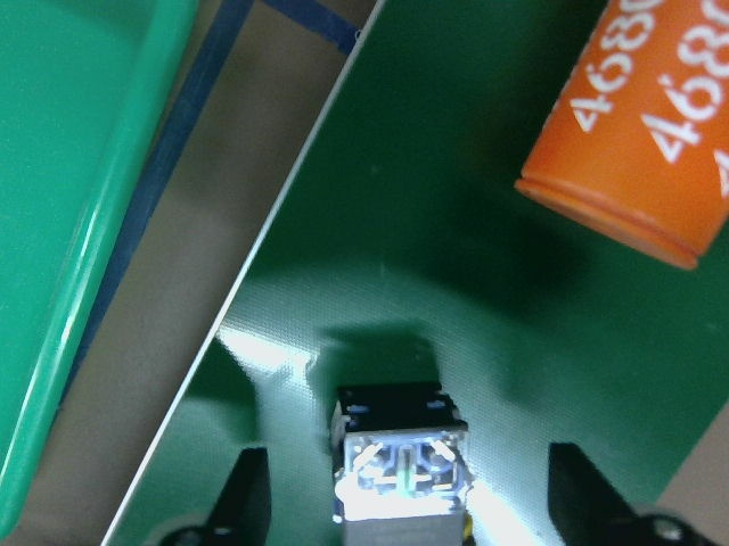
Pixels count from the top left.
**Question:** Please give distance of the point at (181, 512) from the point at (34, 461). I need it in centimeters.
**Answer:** The distance is about 7.9 cm.

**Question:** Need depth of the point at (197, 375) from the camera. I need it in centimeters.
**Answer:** It's about 15.0 cm away.

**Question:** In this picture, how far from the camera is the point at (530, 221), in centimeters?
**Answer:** It's roughly 14.7 cm from the lens.

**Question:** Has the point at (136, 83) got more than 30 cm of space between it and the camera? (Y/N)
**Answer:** N

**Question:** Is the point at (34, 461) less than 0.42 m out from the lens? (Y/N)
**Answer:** Y

